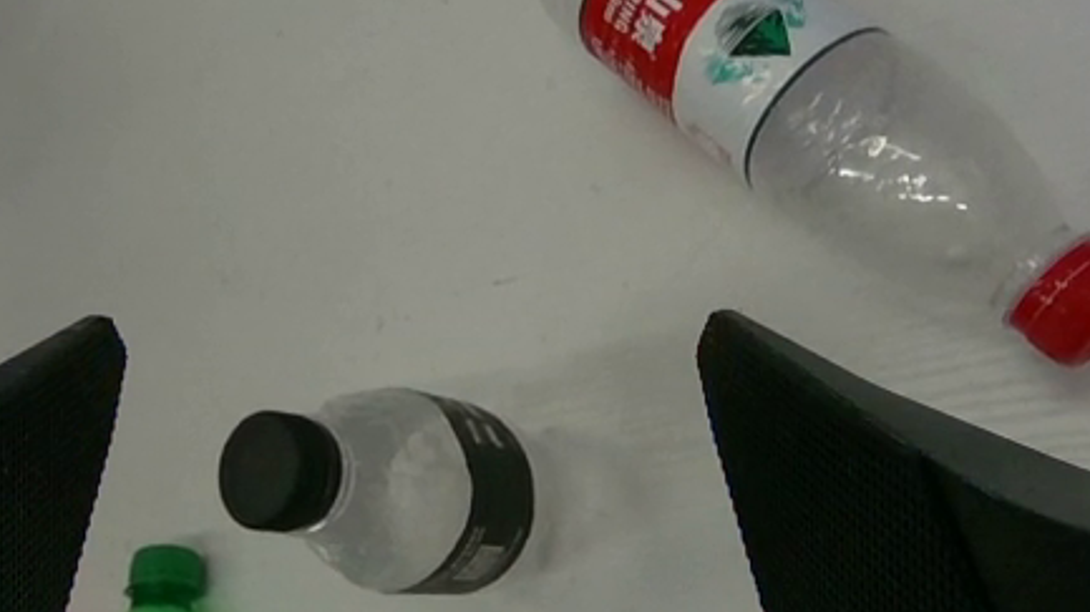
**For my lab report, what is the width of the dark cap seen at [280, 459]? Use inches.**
1.3

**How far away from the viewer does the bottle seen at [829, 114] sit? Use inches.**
11.4

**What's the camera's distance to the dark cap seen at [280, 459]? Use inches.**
10.3

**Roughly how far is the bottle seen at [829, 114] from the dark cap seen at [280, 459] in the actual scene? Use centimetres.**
18.5

